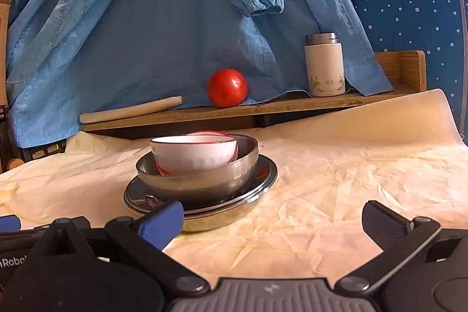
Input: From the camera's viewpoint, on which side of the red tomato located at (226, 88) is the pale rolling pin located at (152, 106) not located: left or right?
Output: right
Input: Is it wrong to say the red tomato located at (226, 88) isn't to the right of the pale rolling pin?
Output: yes
